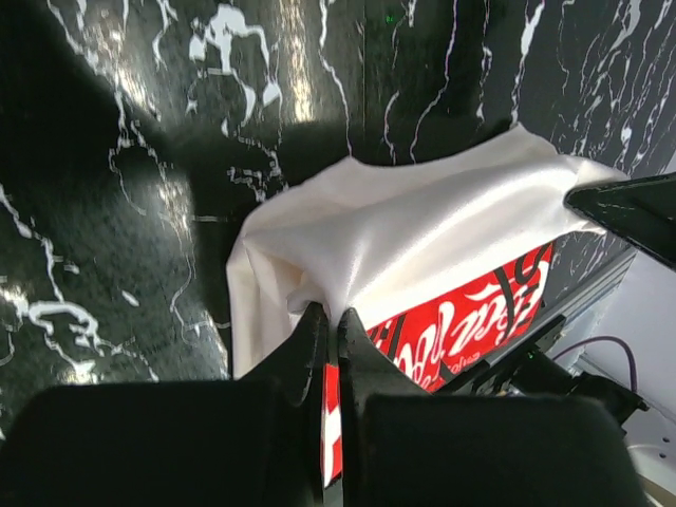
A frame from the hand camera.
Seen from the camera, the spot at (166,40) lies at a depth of 13.8 cm.
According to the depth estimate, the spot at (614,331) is 79.0 cm from the camera.
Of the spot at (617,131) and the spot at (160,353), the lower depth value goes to the spot at (160,353).
